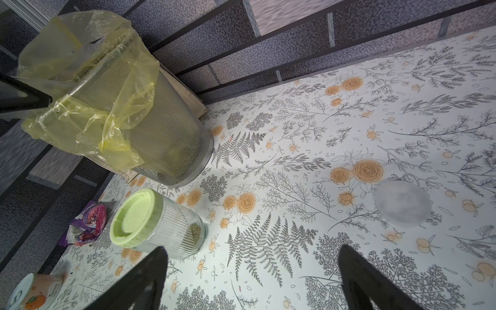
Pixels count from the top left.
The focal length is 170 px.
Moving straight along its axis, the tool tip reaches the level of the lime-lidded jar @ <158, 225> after 117 mm.
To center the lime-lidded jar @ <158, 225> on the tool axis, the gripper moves 134 mm left and 105 mm down.
